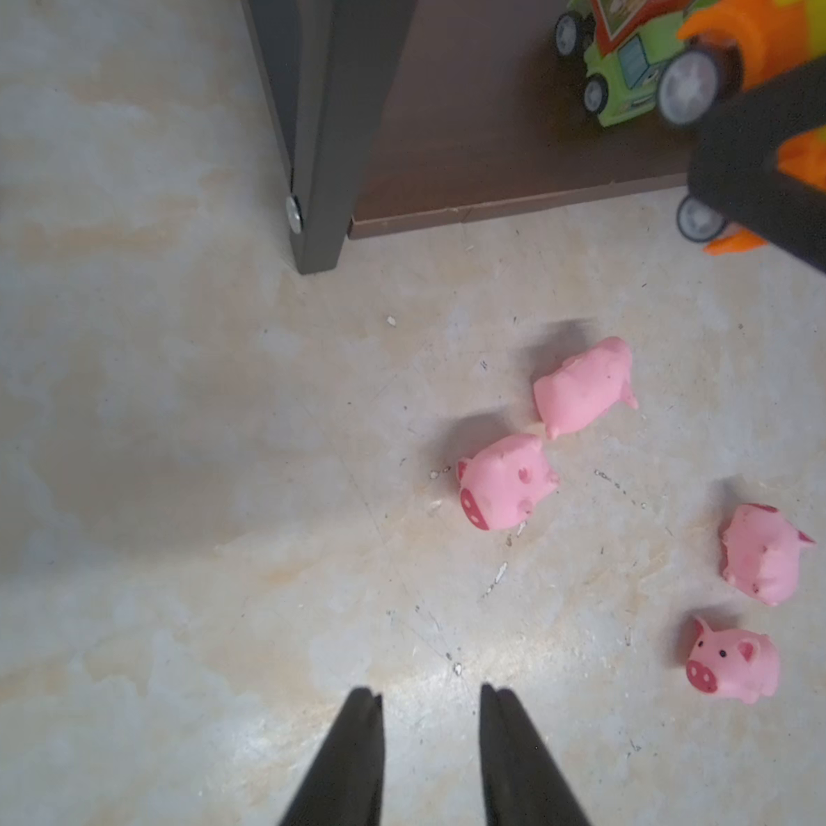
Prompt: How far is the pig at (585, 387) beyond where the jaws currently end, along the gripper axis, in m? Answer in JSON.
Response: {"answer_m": 0.116}

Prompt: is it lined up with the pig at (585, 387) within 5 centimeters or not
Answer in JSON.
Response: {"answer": false}

